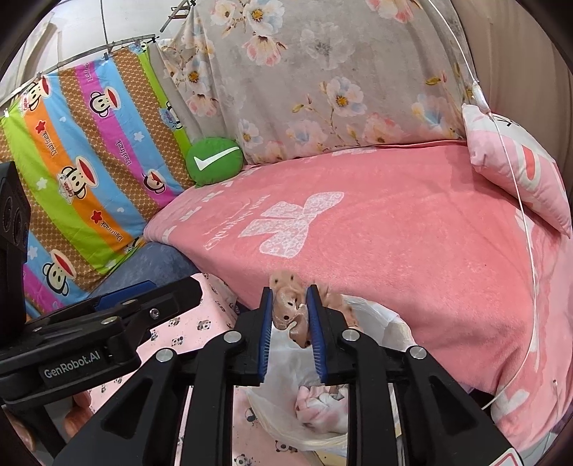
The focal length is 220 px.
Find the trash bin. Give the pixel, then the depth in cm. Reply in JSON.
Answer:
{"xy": [371, 326], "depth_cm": 33.0}

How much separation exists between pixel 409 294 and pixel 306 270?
7.41 inches

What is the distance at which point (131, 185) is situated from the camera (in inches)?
36.03

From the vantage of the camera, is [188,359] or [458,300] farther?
[458,300]

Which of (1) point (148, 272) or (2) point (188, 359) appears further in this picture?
(1) point (148, 272)

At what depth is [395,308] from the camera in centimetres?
29.0

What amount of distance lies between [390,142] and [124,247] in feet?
4.427

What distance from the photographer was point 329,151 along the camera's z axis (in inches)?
37.22

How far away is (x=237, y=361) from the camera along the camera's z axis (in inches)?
2.78

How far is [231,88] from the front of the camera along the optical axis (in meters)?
0.894

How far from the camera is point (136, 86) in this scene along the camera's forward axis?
31.09 inches

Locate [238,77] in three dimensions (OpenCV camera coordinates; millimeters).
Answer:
(-237, -783, 832)

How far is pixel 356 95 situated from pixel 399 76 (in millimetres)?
185

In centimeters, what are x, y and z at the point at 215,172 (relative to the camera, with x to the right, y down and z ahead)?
(-41.5, -39.3, 119.0)

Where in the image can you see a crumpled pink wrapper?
[291, 311]

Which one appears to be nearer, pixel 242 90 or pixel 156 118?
pixel 242 90

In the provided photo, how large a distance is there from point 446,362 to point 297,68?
1015mm

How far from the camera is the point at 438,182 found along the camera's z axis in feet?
1.473

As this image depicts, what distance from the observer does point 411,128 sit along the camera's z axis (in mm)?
648
